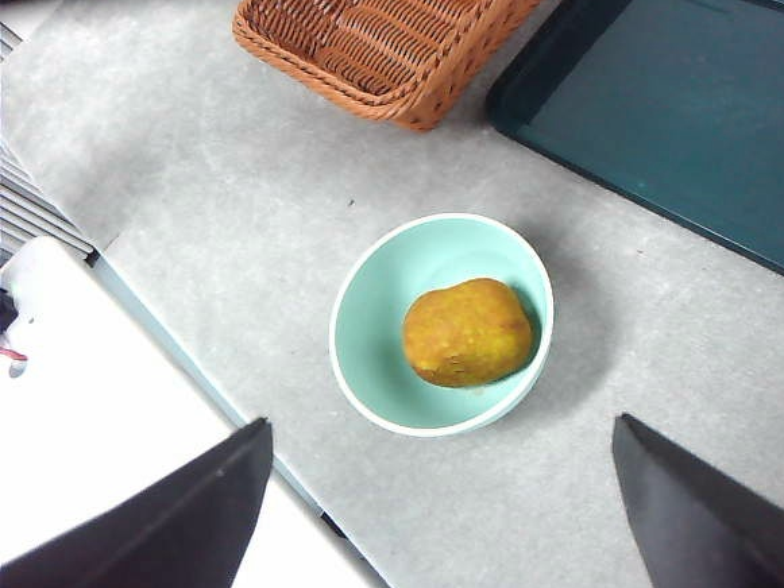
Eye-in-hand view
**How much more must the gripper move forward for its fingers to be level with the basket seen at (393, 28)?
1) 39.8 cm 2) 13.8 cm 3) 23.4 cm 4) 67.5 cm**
1

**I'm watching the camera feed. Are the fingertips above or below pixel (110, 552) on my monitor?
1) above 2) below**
1

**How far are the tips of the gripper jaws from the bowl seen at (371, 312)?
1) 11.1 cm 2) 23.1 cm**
2

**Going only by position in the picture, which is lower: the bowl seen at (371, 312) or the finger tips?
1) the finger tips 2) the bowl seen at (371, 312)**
1

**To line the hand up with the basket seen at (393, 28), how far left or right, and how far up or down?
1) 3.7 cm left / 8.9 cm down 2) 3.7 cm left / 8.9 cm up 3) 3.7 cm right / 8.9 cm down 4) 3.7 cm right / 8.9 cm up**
2

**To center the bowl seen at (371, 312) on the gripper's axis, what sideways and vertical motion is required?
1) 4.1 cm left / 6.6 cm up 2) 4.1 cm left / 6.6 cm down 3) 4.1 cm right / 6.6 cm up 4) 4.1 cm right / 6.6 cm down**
2

